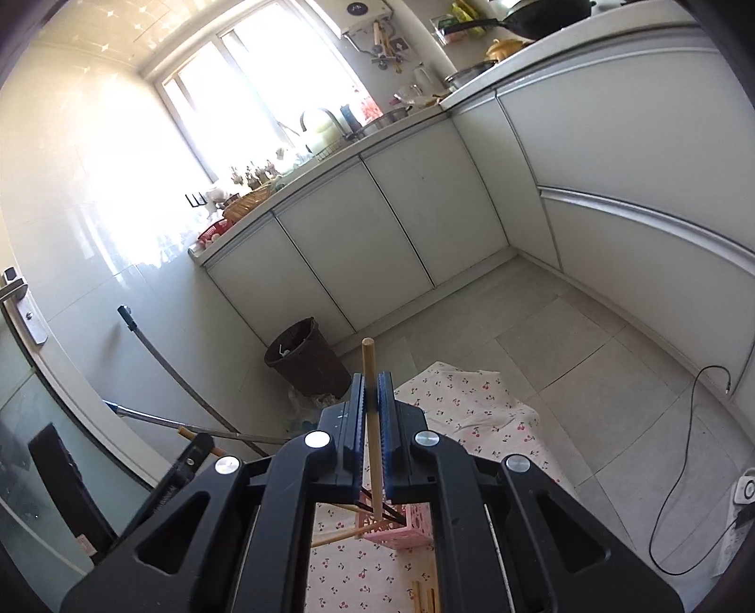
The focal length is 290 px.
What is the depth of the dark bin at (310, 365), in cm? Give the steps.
Real span ≈ 21.7 cm
Edge pixels: (286, 380), (333, 350)
Span in pixels = sqrt((333 - 286)^2 + (380 - 350)^2) = 56 px
Distance = focal length * real span / span in pixels = 290 * 21.7 / 56 = 112.4 cm
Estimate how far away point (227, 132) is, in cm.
140.7
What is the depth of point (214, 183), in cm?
146.3
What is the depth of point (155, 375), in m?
0.647
